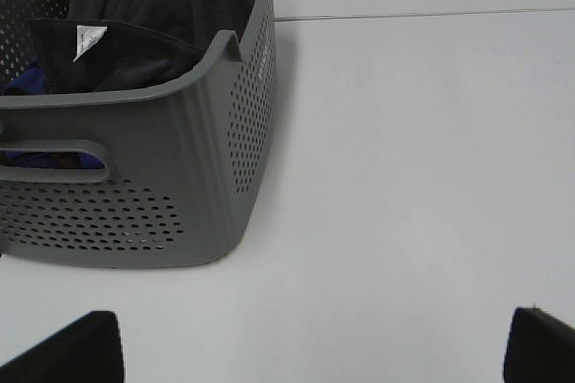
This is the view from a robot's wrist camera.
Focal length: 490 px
- Is the dark towel at pixel column 129, row 46 sitting left or right of the fingertips?
- left
- Left of the end effector or right of it, where's the grey perforated basket at pixel column 168, row 189?
- left
- Wrist camera view: which way, up or down, to aim the gripper at the dark towel at pixel column 129, row 46?
- up
